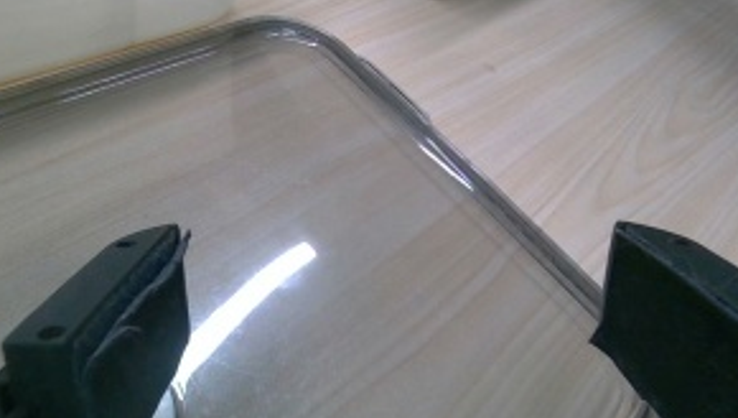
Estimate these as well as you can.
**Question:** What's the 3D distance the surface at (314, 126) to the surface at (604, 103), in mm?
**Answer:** That's roughly 158 millimeters.

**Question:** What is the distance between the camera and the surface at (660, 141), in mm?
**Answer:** Depth: 276 millimeters.

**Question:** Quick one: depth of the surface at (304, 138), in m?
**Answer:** About 0.198 meters from the camera.

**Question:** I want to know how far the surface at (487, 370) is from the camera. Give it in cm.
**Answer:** Around 16.9 centimeters.

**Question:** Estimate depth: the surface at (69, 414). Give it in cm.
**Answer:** Maybe 6.1 centimeters.

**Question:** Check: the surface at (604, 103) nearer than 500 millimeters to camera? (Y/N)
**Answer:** Y

